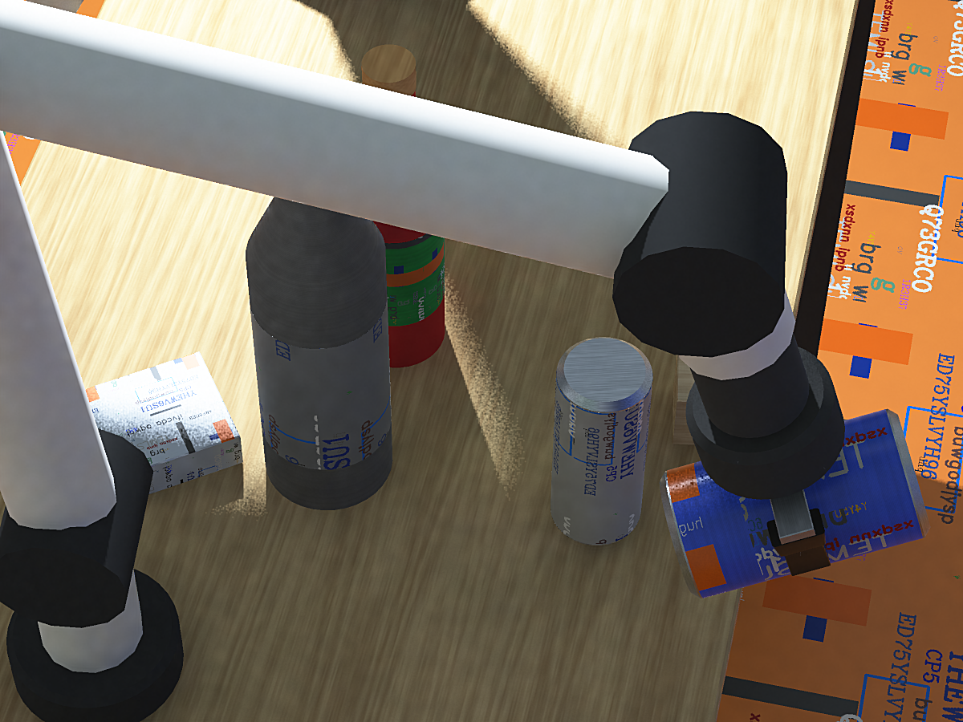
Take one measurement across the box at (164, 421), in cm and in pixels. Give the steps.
Actual size ≈ 7.4 cm
Edge pixels: (147, 369), (186, 482)
Size in the image = √((186 - 147)² + (482 - 369)²) = 120 px
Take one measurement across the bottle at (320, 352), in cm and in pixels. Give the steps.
Actual size ≈ 7.4 cm
Edge pixels: (255, 355), (389, 350)
Size in the image = √((389 - 255)² + (355 - 350)²) = 134 px
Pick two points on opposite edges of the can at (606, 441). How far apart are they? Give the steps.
Actual size ≈ 5.2 cm
Edge pixels: (553, 439), (646, 443)
Size in the image = √((646 - 553)² + (443 - 439)²) = 93 px
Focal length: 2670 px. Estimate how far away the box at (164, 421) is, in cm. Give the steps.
Distance from the camera = focal length × actual size / size in the image = 2670 × 7.4 / 120 = 164.7 cm
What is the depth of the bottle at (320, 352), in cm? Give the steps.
Distance from the camera = focal length × actual size / size in the image = 2670 × 7.4 / 134 = 147.4 cm
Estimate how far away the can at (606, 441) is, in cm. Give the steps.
Distance from the camera = focal length × actual size / size in the image = 2670 × 5.2 / 93 = 149.3 cm
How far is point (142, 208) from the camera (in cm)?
171.8
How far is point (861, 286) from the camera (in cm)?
251.1
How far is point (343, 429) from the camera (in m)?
1.512
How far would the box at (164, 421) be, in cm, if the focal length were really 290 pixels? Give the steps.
Distance from the camera = focal length × actual size / size in the image = 290 × 7.4 / 120 = 17.9 cm
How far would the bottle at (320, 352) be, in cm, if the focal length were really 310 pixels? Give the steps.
Distance from the camera = focal length × actual size / size in the image = 310 × 7.4 / 134 = 17.1 cm
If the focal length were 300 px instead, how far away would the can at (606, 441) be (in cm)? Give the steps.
Distance from the camera = focal length × actual size / size in the image = 300 × 5.2 / 93 = 16.8 cm
